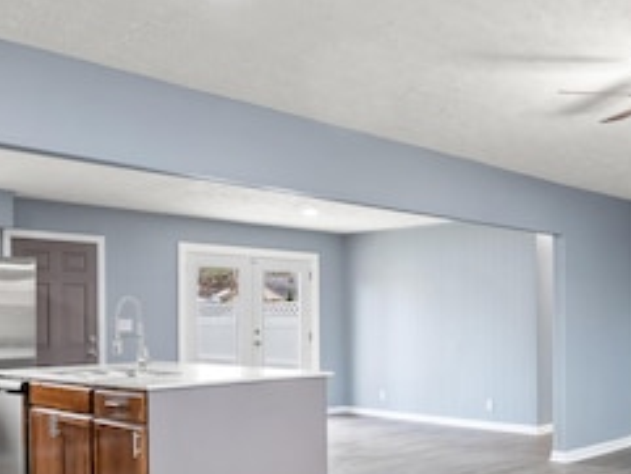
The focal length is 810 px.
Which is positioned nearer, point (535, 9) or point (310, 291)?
point (535, 9)

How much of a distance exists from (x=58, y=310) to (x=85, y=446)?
4.03m

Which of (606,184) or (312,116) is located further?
(606,184)

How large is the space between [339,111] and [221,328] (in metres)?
5.67

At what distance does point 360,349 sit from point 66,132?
7185mm

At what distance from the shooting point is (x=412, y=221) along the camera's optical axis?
9.62 meters

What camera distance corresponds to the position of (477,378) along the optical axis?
9.14 meters

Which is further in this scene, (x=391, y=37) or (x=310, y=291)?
(x=310, y=291)

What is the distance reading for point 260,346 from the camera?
10.3 metres

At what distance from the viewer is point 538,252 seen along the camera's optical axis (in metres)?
8.58

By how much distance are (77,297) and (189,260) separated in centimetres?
138

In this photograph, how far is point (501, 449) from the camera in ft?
24.7

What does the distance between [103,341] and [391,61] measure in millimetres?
5925

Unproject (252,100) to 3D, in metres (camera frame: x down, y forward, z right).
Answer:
(-0.73, 4.64, -0.31)

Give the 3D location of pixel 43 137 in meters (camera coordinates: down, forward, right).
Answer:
(-0.42, 3.94, -1.19)

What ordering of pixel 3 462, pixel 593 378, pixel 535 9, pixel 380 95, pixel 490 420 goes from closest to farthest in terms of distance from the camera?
pixel 535 9 → pixel 380 95 → pixel 3 462 → pixel 593 378 → pixel 490 420

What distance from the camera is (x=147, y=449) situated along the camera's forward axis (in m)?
4.33

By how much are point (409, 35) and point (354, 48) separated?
0.29 m

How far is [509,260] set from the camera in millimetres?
8941

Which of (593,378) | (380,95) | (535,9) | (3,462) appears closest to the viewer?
(535,9)

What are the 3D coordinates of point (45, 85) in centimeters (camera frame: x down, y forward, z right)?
(-66, 399, -119)

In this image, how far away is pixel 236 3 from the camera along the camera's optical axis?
337cm

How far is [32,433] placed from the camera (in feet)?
18.4
